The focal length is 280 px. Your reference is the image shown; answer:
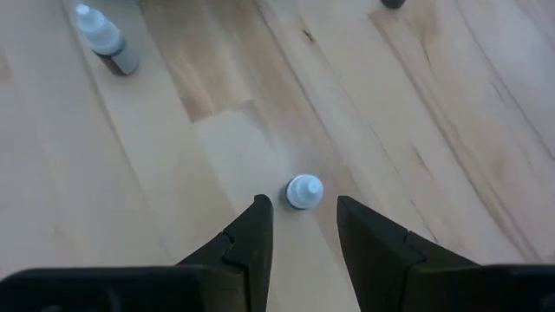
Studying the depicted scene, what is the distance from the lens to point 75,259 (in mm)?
157

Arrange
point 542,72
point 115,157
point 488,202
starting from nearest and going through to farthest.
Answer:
point 115,157
point 488,202
point 542,72

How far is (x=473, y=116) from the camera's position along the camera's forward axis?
0.684ft

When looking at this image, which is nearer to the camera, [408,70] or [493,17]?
[408,70]

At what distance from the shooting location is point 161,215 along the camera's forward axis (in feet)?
0.550

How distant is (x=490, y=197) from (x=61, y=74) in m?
0.301

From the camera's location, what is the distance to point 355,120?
196 mm

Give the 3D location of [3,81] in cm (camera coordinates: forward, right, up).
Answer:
(17.4, -17.1, 4.7)

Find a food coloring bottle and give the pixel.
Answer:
[303, 191]

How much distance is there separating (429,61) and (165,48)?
0.195 m

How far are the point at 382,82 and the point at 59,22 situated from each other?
8.94 inches

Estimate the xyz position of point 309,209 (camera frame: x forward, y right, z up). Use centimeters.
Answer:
(17.9, 2.0, -3.3)

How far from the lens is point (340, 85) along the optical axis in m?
0.201

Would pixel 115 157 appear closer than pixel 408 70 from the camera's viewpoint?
Yes

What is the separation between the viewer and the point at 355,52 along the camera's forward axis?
0.683ft

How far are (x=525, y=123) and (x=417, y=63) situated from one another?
0.311 ft

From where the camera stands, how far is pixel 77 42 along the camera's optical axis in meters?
0.185

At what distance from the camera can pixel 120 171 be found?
0.170m
